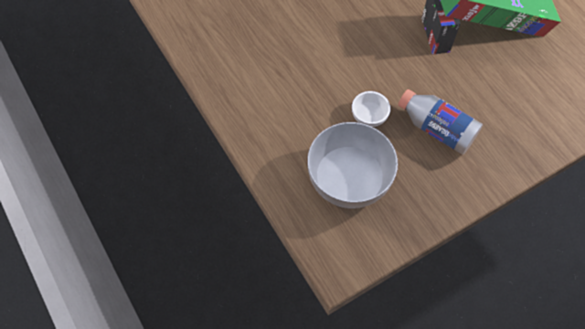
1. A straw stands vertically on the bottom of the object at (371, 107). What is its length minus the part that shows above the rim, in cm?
1.9
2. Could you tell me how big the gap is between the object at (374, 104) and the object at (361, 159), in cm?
2.3
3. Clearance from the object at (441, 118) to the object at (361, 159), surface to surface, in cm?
6.5
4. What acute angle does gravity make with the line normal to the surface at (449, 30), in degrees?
90
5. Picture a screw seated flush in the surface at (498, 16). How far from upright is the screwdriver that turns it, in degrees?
90
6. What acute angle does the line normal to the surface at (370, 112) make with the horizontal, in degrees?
90
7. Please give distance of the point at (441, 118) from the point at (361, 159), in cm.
13.3
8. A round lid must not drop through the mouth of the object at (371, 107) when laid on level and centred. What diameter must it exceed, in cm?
5.4
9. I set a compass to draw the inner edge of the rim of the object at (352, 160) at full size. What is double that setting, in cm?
12.6
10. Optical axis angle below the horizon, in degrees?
63
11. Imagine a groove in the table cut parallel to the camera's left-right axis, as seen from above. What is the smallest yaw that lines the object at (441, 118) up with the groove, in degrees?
37
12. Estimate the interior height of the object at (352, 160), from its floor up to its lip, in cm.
4.9
